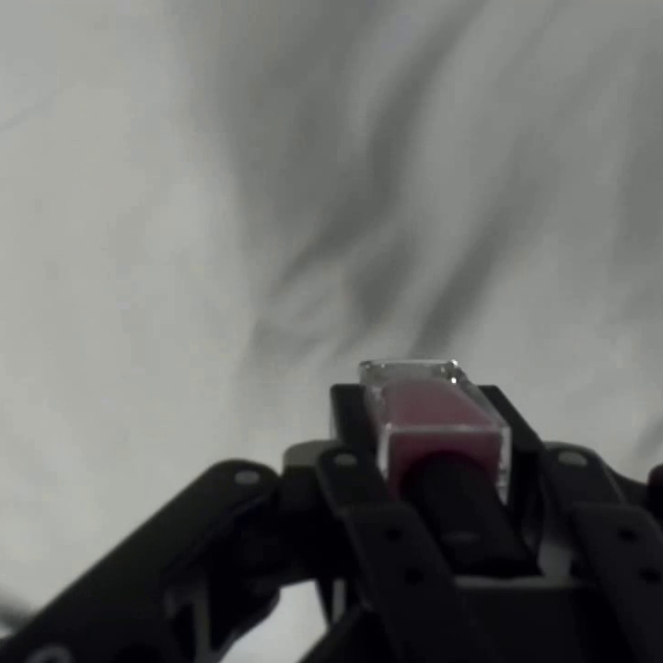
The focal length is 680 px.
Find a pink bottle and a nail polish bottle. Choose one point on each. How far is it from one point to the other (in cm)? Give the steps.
Pink bottle: at (435, 402), depth ≈ 14.7 cm
Nail polish bottle: at (444, 442), depth ≈ 13.6 cm
Gap across the image ≈ 0.7 cm
Depth gap = 14.7 - 13.6 = 1.1 cm
Distance = sqrt(gap across the image^2 + depth gap^2) = sqrt(0.7^2 + 1.1^2) = 1.3 cm
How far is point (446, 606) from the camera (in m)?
0.08
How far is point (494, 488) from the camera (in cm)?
12.9
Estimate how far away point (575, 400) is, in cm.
22.9
